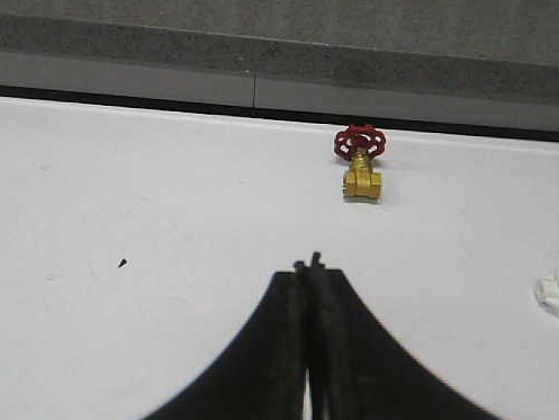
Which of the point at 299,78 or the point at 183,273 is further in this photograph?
the point at 299,78

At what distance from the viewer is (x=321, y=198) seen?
0.519m

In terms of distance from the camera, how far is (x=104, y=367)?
37.6 cm

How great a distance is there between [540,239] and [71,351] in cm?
39.4

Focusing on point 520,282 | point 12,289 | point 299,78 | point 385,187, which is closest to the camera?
point 12,289

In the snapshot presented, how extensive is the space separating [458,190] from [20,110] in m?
0.464

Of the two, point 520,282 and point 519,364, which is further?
point 520,282

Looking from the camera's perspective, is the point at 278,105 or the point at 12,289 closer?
the point at 12,289

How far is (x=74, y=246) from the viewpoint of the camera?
0.456 metres

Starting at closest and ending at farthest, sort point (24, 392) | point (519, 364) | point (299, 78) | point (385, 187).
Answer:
1. point (24, 392)
2. point (519, 364)
3. point (385, 187)
4. point (299, 78)

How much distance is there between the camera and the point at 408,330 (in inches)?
16.12

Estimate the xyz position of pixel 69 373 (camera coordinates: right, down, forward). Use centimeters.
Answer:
(-13.5, 10.4, 37.1)

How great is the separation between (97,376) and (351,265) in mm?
206

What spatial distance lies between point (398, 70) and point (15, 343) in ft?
1.388

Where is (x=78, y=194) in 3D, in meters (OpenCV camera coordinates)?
(-0.179, -0.015, 0.503)

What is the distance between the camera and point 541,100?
58.1cm

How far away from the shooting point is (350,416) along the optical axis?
2.74 inches

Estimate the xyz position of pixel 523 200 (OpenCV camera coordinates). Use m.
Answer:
(0.238, -0.009, 0.531)

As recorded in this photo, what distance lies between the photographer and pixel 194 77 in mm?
591

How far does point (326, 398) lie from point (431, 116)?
0.563 metres

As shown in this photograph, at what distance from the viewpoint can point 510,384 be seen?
379 millimetres

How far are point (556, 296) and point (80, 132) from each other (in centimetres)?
46.9

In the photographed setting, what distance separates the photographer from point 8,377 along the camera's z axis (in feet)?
1.203
